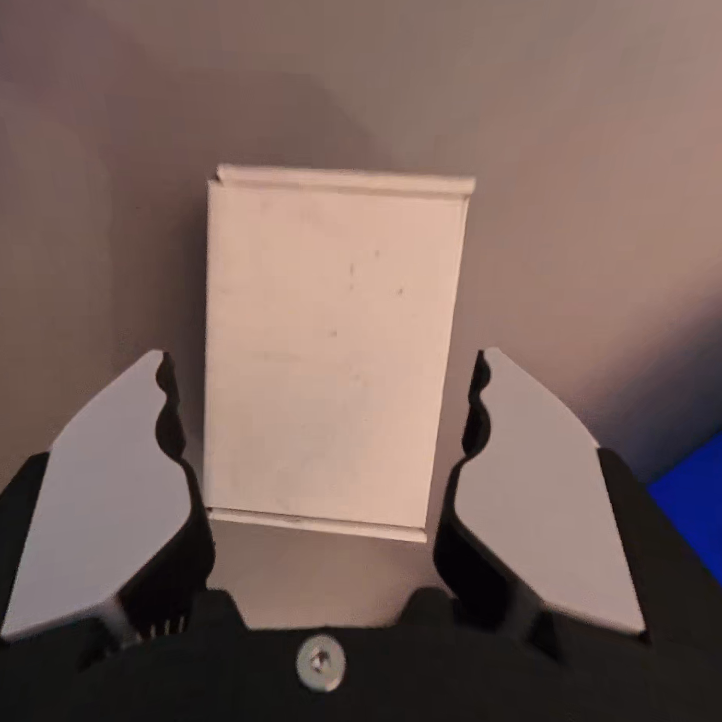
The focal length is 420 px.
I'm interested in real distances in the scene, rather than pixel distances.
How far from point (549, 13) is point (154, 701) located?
28.4 cm

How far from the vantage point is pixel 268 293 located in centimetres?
17.6

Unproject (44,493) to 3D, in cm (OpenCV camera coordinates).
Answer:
(-5.8, 2.4, 7.2)

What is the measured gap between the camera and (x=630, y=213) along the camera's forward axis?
0.23 meters

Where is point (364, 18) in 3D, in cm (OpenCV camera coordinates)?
(0.0, -16.5, 20.8)

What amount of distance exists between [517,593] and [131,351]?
23.2 centimetres

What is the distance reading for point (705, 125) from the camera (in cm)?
22.2

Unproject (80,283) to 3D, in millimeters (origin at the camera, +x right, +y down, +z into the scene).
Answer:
(-157, -43, 223)

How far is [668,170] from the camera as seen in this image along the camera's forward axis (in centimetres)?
22.5

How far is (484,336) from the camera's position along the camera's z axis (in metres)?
0.24

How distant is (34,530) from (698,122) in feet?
0.99

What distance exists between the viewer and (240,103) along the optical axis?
211mm

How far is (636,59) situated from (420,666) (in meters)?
0.27

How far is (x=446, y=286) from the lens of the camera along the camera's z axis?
177 mm

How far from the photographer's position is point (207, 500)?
0.626ft

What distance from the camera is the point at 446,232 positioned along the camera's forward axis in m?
0.17
